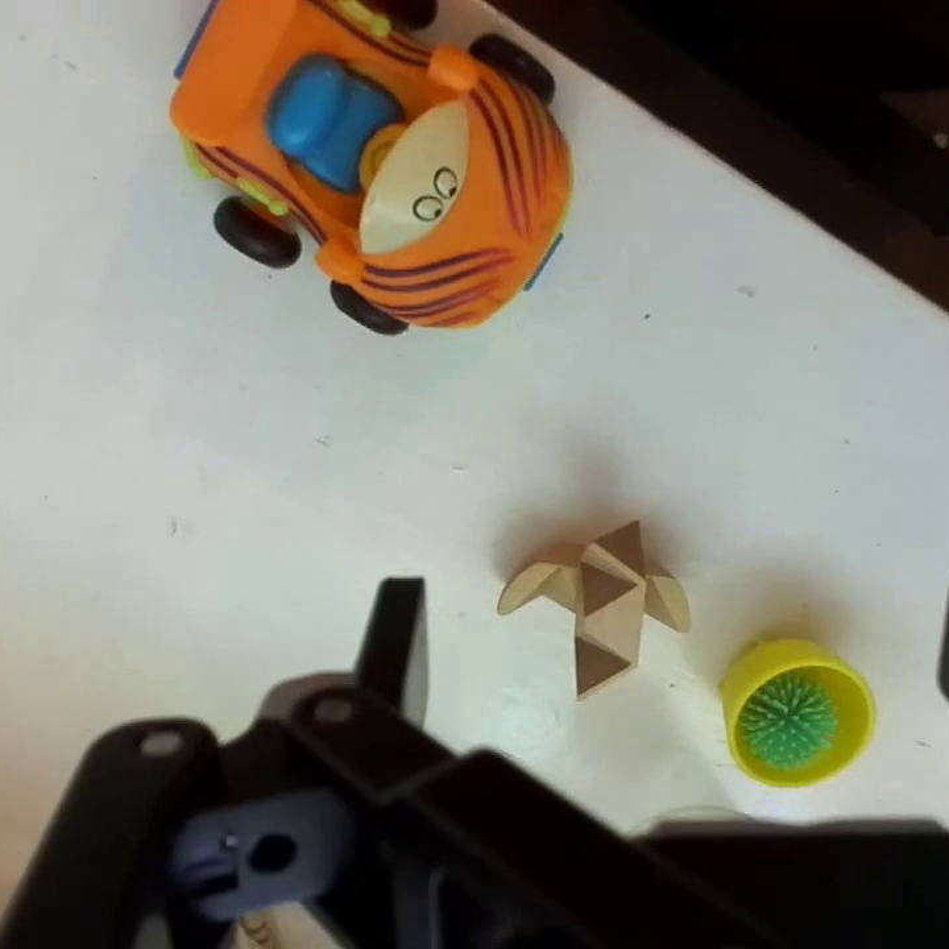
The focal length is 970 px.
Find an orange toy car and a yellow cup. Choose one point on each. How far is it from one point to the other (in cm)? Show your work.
Orange toy car: at (398, 172), depth ≈ 25.9 cm
Yellow cup: at (853, 715), depth ≈ 36.5 cm
Gap across the image ≈ 23.3 cm
Depth gap = 36.5 − 25.9 = 10.6 cm
Distance = √(gap across the image² + depth gap²) = √(23.3² + 10.6²) = 25.6 cm
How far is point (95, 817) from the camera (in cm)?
9.6
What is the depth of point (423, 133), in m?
0.26
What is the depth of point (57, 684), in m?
0.37
